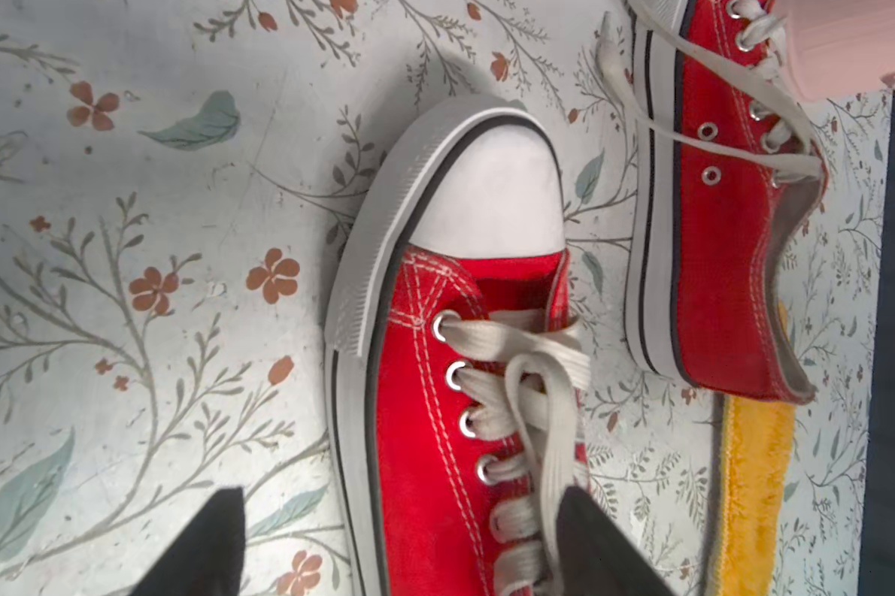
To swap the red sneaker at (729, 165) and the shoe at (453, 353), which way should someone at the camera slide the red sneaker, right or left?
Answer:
Left
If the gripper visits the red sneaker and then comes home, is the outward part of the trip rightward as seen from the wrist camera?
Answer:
Yes
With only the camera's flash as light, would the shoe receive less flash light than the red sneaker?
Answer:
No
